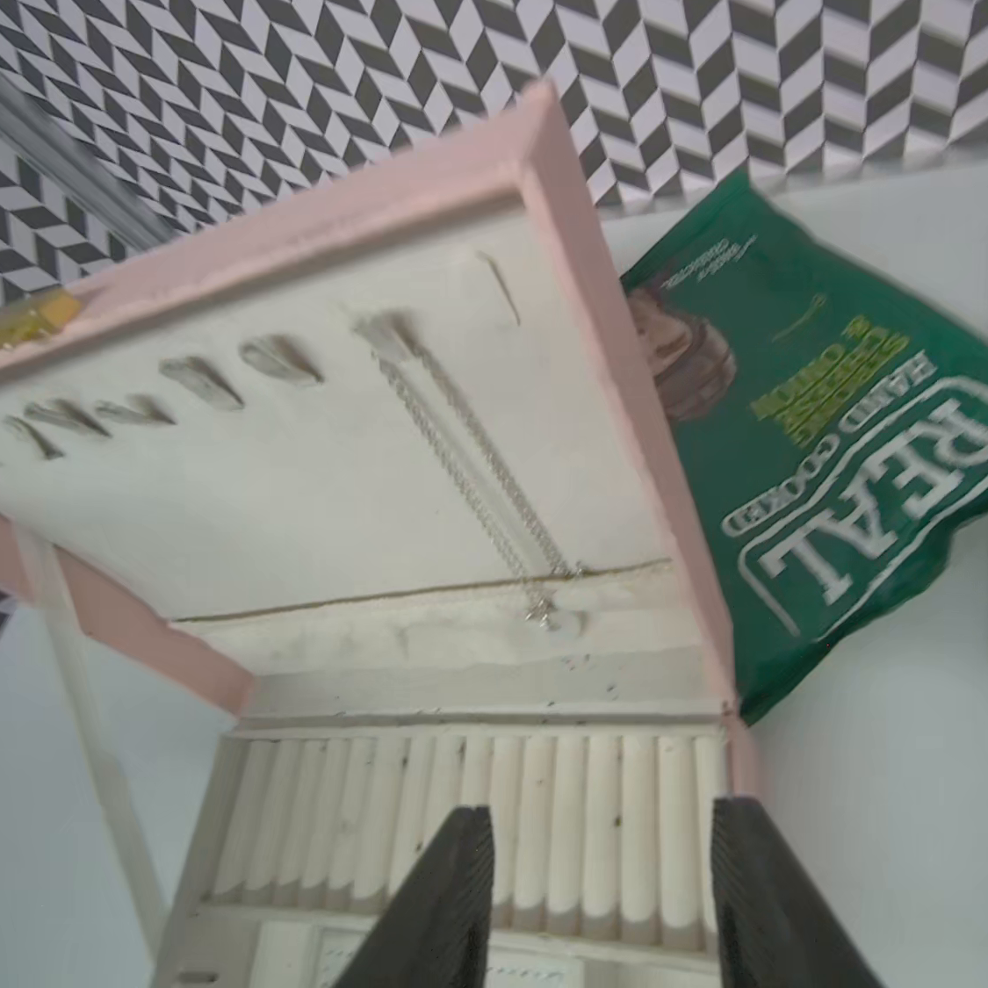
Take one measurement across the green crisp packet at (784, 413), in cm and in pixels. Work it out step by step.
Actual size ≈ 25.2 cm
Endpoints: (636, 261), (941, 574)
Size in pixels = √((941 - 636)² + (574 - 261)²) = 437 px
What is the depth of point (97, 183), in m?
0.546
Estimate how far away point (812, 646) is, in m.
0.244
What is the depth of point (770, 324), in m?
0.332
